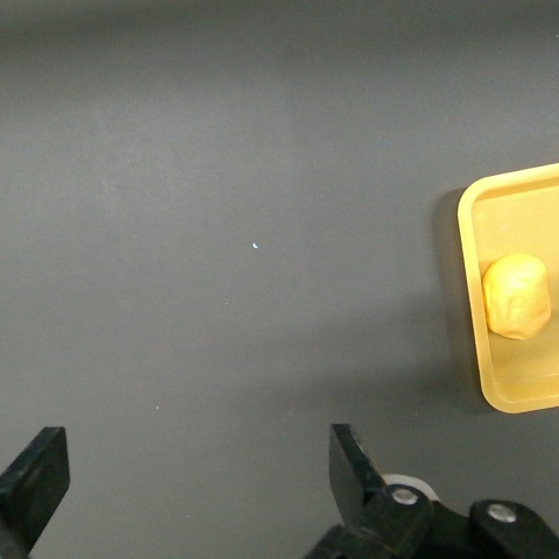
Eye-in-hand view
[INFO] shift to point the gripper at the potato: 30.6 centimetres right and 2.4 centimetres up
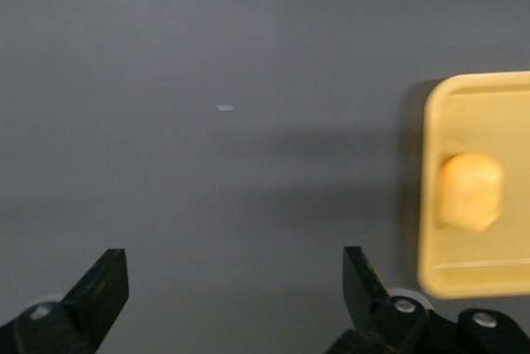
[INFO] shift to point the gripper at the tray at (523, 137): 31.7 centimetres right and 3.2 centimetres up
